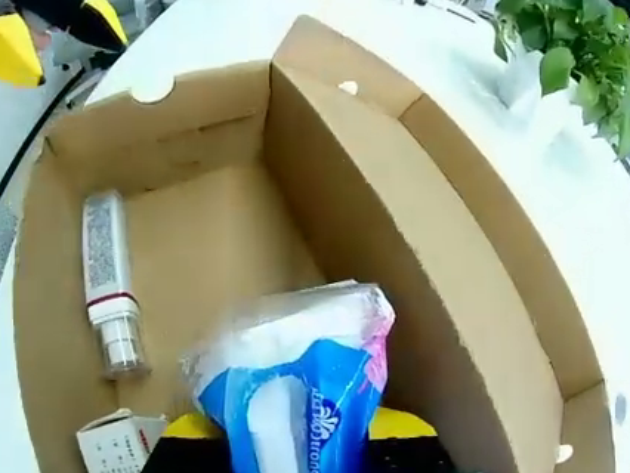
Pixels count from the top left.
Tell me: pixel (401, 133) or pixel (309, 49), which is nearer the camera?
Answer: Pixel (309, 49)
How long would a straight line from pixel (117, 354) to pixel (309, 49) be?
Answer: 21.8 centimetres
Where along the depth axis is pixel (144, 244), counting from the camera?
Answer: 18.8 centimetres
Tell me the distance from the camera to pixel (237, 79).
Answer: 17.3 centimetres
Tell me if pixel (117, 354) is nearer to the camera than 20 centimetres.
Answer: Yep
From the camera's viewpoint, is pixel (176, 288) closer in than pixel (51, 280)?
Answer: Nope
What distance separates pixel (401, 133) from pixel (144, 244)?
Answer: 21.4 centimetres
